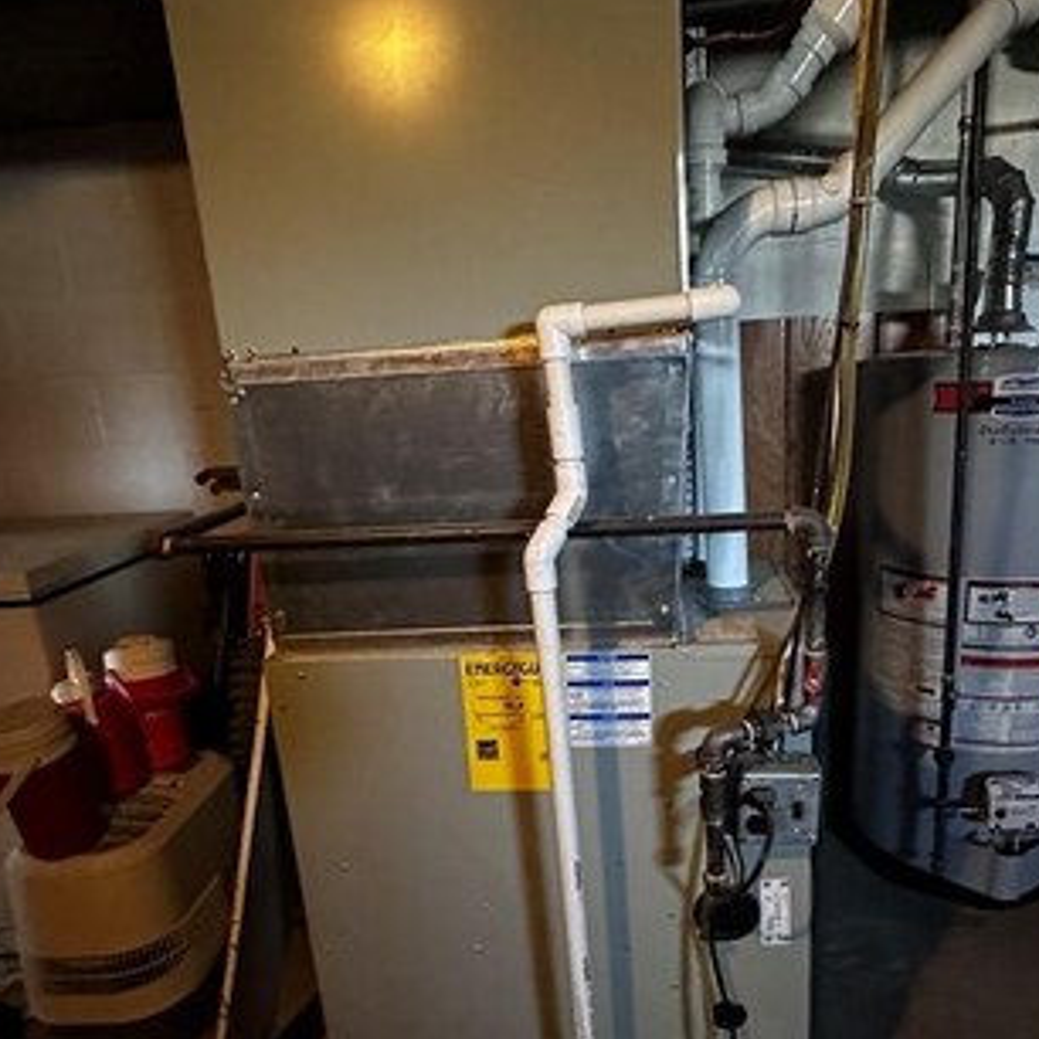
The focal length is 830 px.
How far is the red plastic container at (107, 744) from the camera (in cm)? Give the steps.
Edge pixels: (60, 679), (127, 800)
True size ≈ 27.0 cm
Apparent size = √((127 - 60)² + (800 - 679)²) = 138 px
Distance from the camera = focal length × true size / apparent size = 830 × 27.0 / 138 = 162.4 cm
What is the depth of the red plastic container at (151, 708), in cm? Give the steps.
Edge pixels: (125, 635), (188, 766)
True size ≈ 29.4 cm
Apparent size = √((188 - 125)² + (766 - 635)²) = 145 px
Distance from the camera = focal length × true size / apparent size = 830 × 29.4 / 145 = 168.3 cm
